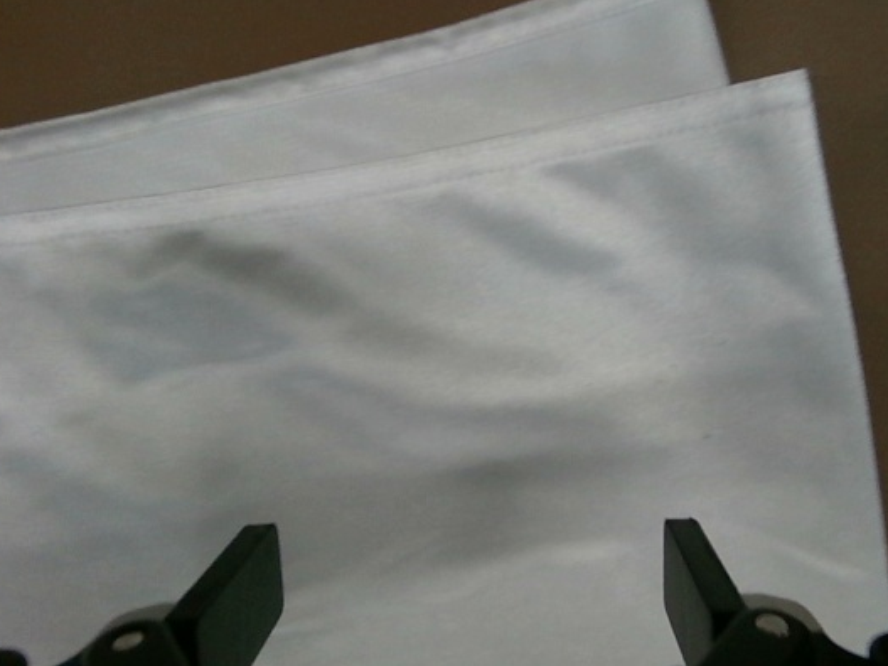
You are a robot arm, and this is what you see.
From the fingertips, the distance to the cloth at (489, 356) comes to 6.0cm.
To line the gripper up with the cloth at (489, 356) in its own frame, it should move 0.2cm to the right and 3.4cm up.
